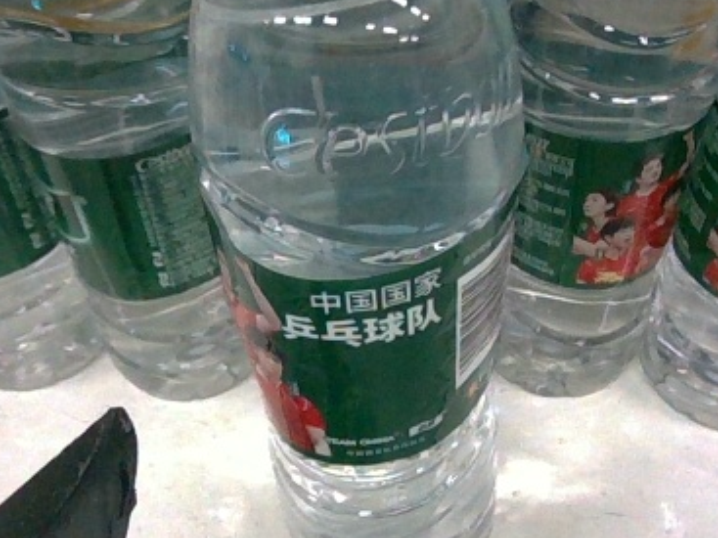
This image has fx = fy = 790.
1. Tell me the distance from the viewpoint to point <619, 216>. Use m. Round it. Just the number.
0.21
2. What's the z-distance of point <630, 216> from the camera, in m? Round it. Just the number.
0.21
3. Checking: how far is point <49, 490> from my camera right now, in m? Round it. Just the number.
0.08
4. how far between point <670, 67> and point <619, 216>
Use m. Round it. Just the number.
0.04
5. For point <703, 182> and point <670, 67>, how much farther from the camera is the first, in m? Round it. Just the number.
0.03
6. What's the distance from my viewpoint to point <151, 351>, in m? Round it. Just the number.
0.27
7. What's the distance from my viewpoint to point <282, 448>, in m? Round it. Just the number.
0.17
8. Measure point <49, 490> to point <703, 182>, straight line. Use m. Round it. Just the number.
0.19
